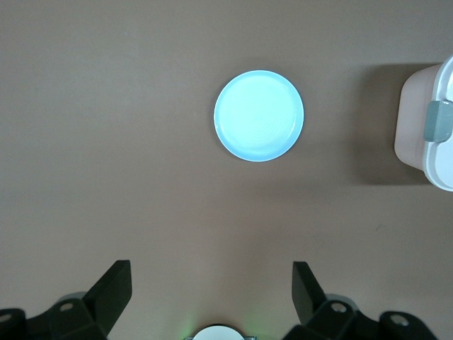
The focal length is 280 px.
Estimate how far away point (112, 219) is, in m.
0.638
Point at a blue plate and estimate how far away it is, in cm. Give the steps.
Pixel: (258, 111)
Edge pixels: (226, 148), (291, 83)
Span in pixels = √((291 − 226)² + (148 − 83)²) = 92 px
Actual span ≈ 18.7 cm
Distance from the camera = focal length × actual span / span in pixels = 280 × 18.7 / 92 = 56.9 cm
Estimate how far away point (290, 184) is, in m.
0.620
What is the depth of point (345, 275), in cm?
67.2
